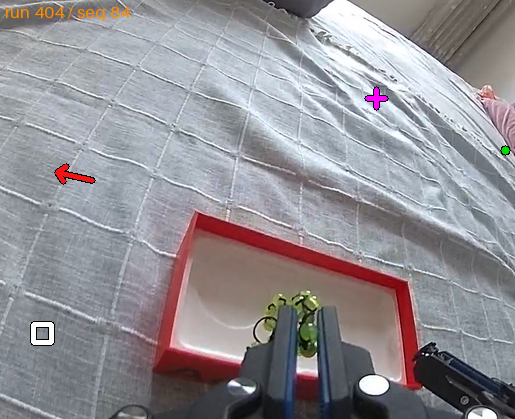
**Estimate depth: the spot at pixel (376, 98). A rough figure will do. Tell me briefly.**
647 millimetres from the camera.

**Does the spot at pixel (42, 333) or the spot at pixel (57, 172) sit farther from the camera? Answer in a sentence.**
The spot at pixel (57, 172) is farther.

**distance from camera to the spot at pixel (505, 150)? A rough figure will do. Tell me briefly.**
Around 1023 millimetres.

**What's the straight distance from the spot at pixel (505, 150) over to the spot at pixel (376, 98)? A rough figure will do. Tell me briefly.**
Roughly 744 millimetres.

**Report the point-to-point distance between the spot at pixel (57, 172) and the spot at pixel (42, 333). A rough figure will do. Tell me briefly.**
About 130 millimetres apart.

